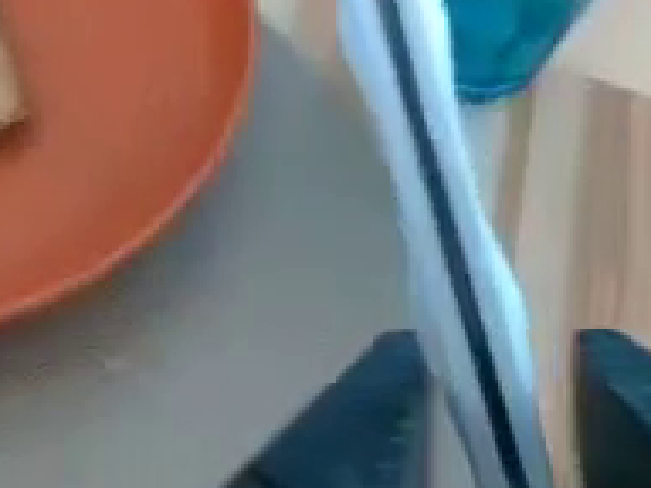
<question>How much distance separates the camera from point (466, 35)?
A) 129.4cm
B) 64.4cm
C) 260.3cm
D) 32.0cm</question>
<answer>D</answer>
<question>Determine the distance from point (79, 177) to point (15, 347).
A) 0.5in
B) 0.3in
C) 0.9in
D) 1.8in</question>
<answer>D</answer>
